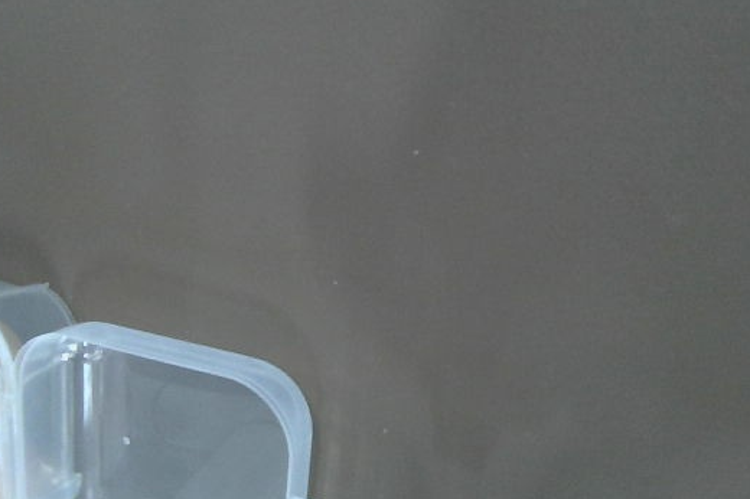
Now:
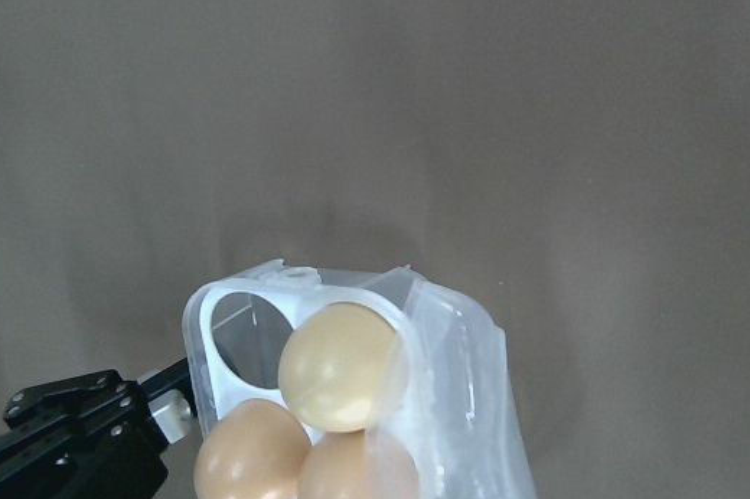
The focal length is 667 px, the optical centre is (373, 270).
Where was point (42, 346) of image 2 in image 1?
out of view
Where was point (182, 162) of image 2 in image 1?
out of view
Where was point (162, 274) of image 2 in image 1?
out of view
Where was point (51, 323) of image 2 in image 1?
out of view
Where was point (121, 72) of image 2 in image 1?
out of view
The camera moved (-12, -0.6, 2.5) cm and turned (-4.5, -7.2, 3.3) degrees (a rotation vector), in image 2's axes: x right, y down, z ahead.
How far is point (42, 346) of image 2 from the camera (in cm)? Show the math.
In image 1: out of view, so can't triangulate
Estimated depth ≈ 39.4 cm
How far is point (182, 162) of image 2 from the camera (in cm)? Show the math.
In image 1: out of view, so can't triangulate
Estimated depth ≈ 29.5 cm
